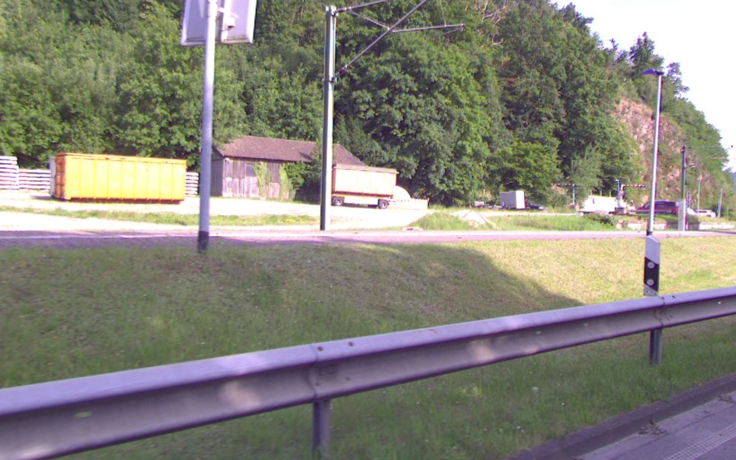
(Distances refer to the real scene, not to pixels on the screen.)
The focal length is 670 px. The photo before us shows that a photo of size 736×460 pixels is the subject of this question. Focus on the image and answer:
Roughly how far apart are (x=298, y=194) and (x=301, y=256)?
56.1m

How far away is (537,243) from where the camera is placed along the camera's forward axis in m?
12.7

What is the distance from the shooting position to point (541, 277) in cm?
1072

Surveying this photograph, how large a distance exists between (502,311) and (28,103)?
60957 mm

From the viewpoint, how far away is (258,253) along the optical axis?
25.3ft

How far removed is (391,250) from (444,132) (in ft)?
223

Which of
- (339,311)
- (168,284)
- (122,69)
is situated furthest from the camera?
(122,69)

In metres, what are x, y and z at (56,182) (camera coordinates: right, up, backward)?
(-17.68, 2.58, -37.48)

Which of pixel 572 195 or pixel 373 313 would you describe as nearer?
pixel 373 313

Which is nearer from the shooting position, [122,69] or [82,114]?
[82,114]

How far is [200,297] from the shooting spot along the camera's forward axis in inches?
244

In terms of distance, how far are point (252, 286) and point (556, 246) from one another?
7.72 m

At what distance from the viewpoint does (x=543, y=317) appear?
8865mm

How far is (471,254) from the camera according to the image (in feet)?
34.4

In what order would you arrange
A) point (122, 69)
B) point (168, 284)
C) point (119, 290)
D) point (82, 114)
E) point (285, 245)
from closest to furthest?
point (119, 290) → point (168, 284) → point (285, 245) → point (82, 114) → point (122, 69)

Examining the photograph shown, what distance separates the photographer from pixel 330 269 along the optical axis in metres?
7.89

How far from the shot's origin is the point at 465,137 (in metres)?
78.7

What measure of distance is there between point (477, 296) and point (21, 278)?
5.57 m

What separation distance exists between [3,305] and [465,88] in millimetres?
77961

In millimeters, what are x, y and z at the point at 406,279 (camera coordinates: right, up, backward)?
(479, -607, -8529)

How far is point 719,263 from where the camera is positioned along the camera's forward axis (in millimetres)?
18150

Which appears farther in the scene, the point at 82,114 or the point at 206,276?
the point at 82,114

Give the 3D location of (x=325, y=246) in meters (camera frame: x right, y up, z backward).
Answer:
(-0.56, -0.21, -8.75)
